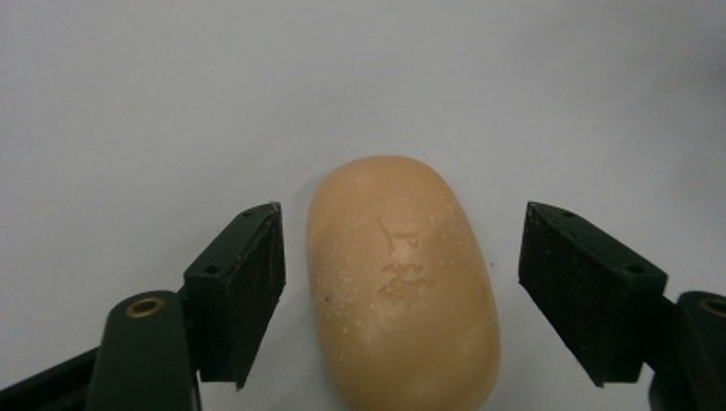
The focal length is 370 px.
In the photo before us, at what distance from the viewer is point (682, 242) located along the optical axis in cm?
14.8

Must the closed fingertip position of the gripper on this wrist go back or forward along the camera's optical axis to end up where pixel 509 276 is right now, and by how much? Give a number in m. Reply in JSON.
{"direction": "forward", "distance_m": 0.026}

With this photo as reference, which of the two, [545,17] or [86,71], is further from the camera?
[545,17]

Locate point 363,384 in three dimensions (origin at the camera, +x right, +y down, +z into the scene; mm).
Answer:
(0, 49, 101)

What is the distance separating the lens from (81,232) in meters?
0.144

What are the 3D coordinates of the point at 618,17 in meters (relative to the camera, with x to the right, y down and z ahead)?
(0.150, -0.110, 0.216)

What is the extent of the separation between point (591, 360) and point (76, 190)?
0.186 metres

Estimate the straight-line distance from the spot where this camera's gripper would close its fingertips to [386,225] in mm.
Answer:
7

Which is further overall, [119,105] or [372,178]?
[119,105]

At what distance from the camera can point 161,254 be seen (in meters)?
0.141

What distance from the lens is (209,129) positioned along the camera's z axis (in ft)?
0.556

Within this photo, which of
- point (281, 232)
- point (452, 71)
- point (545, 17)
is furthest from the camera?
point (545, 17)

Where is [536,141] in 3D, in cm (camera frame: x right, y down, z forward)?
(8.0, -3.0, 17.1)

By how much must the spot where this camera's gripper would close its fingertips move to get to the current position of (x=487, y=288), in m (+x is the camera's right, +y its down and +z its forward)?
(0.029, 0.018, 0.003)

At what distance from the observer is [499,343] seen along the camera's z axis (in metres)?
0.110

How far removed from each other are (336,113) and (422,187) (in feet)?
0.221

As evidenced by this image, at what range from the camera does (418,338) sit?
10.3 centimetres

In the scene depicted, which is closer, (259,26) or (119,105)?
(119,105)

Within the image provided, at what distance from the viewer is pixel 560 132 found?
173 millimetres

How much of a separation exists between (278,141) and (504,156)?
101mm

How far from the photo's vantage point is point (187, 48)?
19.5 centimetres

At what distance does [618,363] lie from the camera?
68 millimetres

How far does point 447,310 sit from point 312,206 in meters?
0.059

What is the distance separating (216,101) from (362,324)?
13.1 cm

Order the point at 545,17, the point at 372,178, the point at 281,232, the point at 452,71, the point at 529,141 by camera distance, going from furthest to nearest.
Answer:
1. the point at 545,17
2. the point at 452,71
3. the point at 529,141
4. the point at 372,178
5. the point at 281,232

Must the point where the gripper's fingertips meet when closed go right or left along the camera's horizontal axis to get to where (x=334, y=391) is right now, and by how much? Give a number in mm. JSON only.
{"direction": "left", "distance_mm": 19}

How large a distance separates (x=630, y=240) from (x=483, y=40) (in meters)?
0.126
